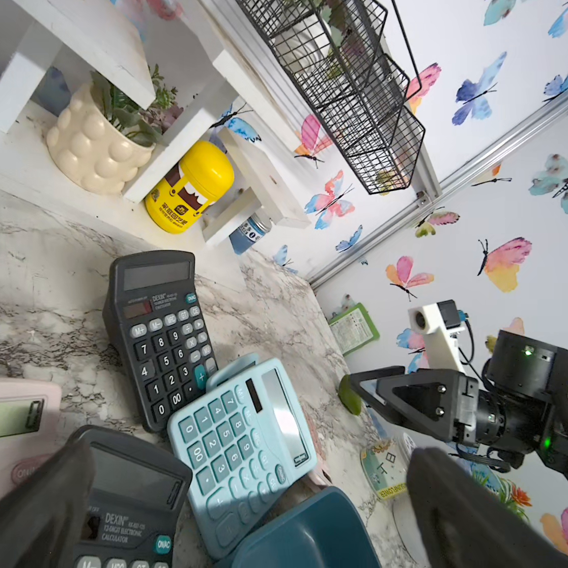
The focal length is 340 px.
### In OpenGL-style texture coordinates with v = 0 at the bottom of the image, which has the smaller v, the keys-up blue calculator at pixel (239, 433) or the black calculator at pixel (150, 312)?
The keys-up blue calculator

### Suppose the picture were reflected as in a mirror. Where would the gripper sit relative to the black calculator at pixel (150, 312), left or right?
Left

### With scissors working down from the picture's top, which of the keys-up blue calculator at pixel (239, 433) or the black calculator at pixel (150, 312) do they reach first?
The black calculator

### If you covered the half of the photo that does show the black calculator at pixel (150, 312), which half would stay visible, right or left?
Right

